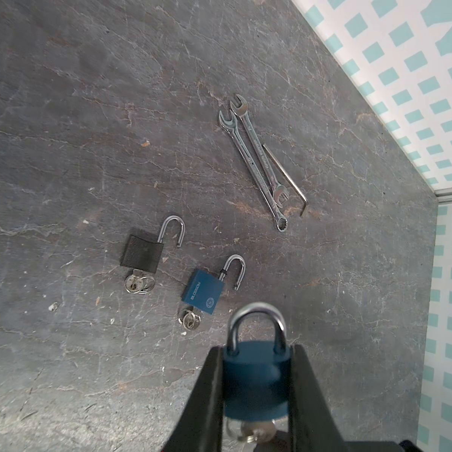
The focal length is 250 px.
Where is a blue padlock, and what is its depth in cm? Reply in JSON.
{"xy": [256, 361], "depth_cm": 8.4}
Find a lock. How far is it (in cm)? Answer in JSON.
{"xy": [143, 251], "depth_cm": 23.7}
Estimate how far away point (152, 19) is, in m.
0.272
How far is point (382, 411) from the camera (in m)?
0.472
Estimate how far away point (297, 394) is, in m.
0.070
